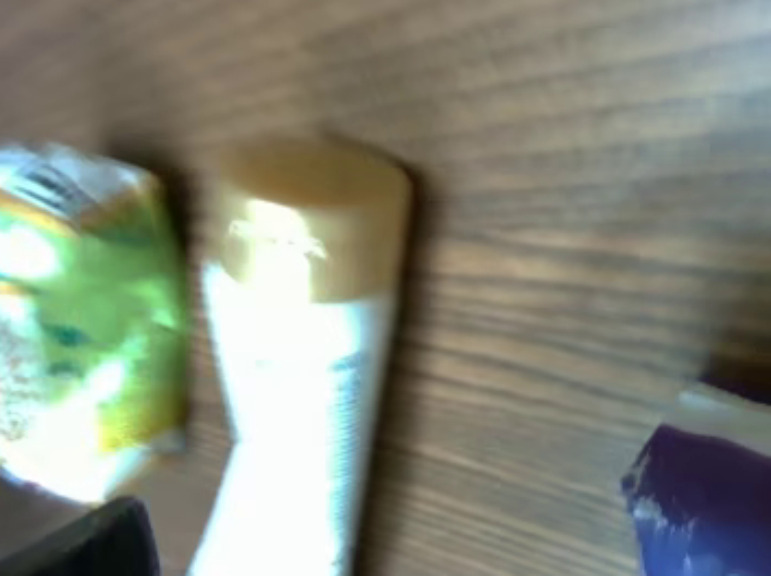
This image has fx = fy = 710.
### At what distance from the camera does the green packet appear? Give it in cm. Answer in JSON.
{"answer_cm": 20.9}

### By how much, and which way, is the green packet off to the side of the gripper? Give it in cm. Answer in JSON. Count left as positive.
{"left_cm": 13.3}

